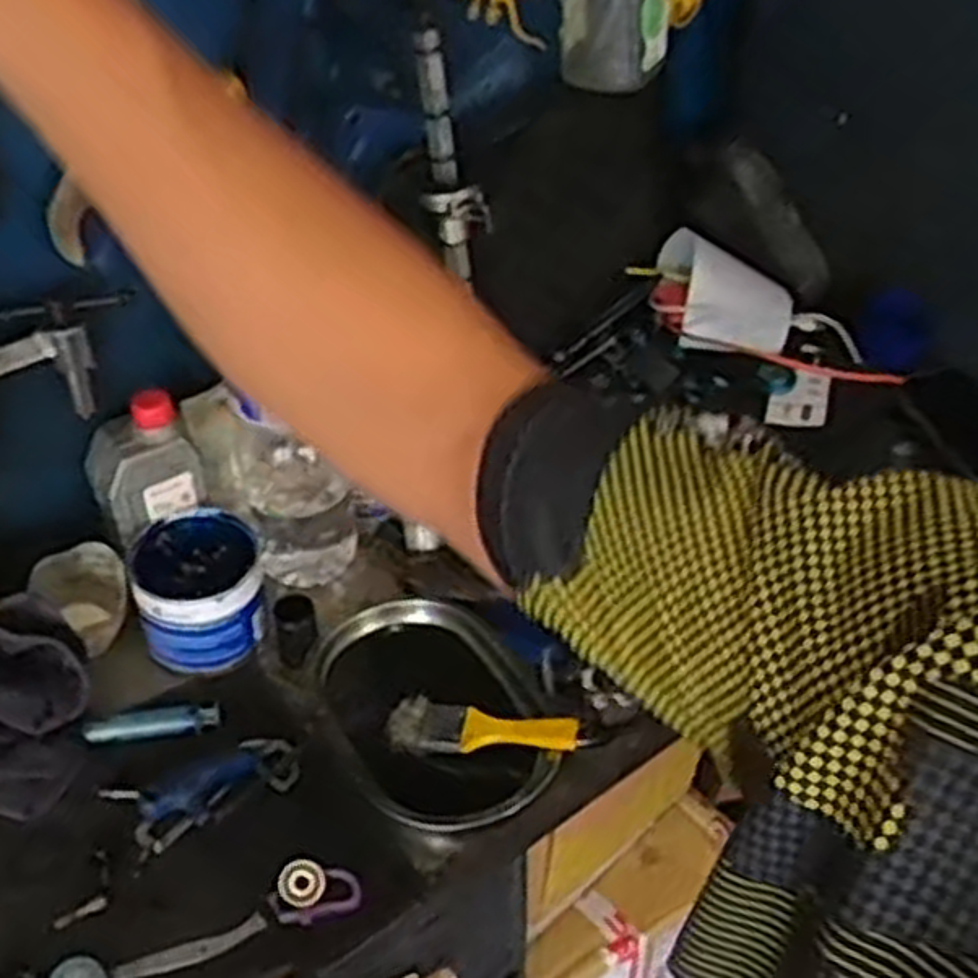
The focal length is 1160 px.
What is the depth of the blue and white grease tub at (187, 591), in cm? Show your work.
Edges: (199, 508), (199, 675)
True size across the view ≈ 13.3 cm
Size in pixels = 675 − 508 = 167 px
Distance from the camera = focal length × true size / size in pixels = 1160 × 13.3 / 167 = 92.4 cm
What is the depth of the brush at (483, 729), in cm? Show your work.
Edges: (387, 720), (580, 747)
True size across the view ≈ 14.2 cm
Size in pixels = √((580 − 387)² + (747 − 720)²) = 195 px
Distance from the camera = focal length × true size / size in pixels = 1160 × 14.2 / 195 = 84.5 cm
